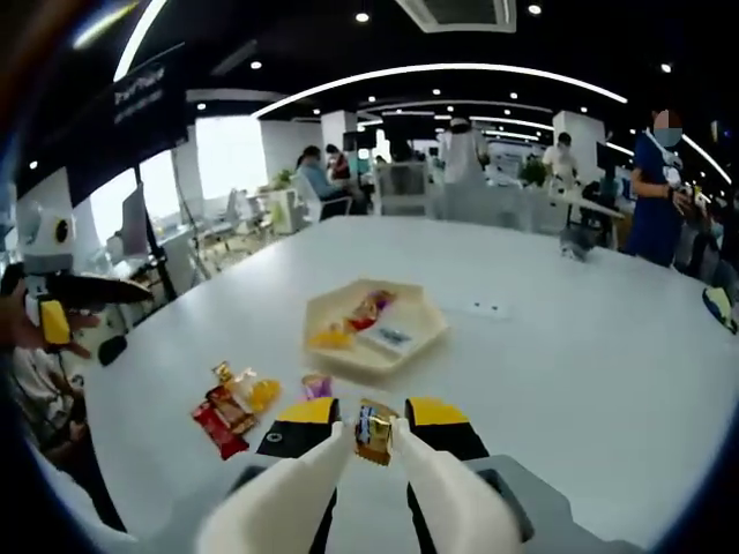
Query: Estimate the true distance between the purple wrapper at (315, 384) and the gold-wrapped candy at (372, 425).
A) 100 mm B) 178 mm C) 320 mm D) 56 mm
Result: B
Query: Please report the distance between the lens and the yellow packet at (261, 394).
A) 250 mm B) 378 mm
Result: A
Query: Can you tell if point (239, 346) is closer to the camera than the gold-wrapped candy at (372, 425)?
A) No B) Yes
Result: A
Query: Need depth of the purple wrapper at (315, 384) from the camera.
A) 67 mm B) 134 mm C) 267 mm D) 33 mm
Result: C
Query: what is distance between the white table at (554, 346) and the red bar at (215, 429)
A) 466 mm B) 884 mm
Result: A
Query: At what distance from the camera does point (473, 211) appear?
A) 945 mm B) 1570 mm
Result: A
Query: I want the one farther from the camera, the red bar at (215, 429) or the white table at (554, 346).
A) the white table B) the red bar
Result: A
Query: Find the distance between the hexagonal tray at (422, 346) and the camera.
A) 204 mm B) 145 mm C) 288 mm
Result: C
